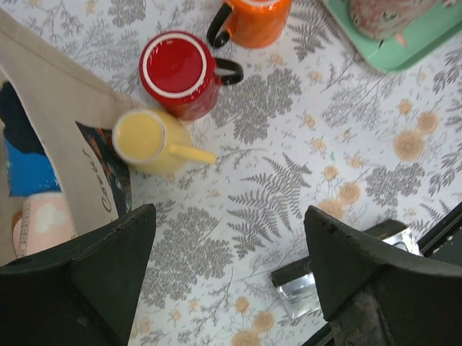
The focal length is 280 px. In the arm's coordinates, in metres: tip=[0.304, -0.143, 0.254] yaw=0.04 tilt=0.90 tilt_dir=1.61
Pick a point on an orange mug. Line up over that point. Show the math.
Orange mug: at (254, 23)
Where the gripper would land: (230, 195)
Gap right in the picture ≈ 0.026 m
Gap up in the picture ≈ 0.203 m
Picture right, in the arm's axes = (cos(yaw), sin(yaw)) = (cos(0.04), sin(0.04)) = (0.999, 0.040)
Picture up, in the arm's axes = (-sin(yaw), cos(yaw)) = (-0.040, 0.999)
Move = gap right × picture right + gap up × picture up = 0.026 × (0.999, 0.040) + 0.203 × (-0.040, 0.999) = (0.018, 0.204) m
Target = tip + move = (0.304, -0.143) + (0.018, 0.204) = (0.322, 0.061) m
Length of the move = √(0.018² + 0.204²) = 0.205 m
Lined up before moving (within 0.02 m)? 0.205 ≥ 0.02, so no
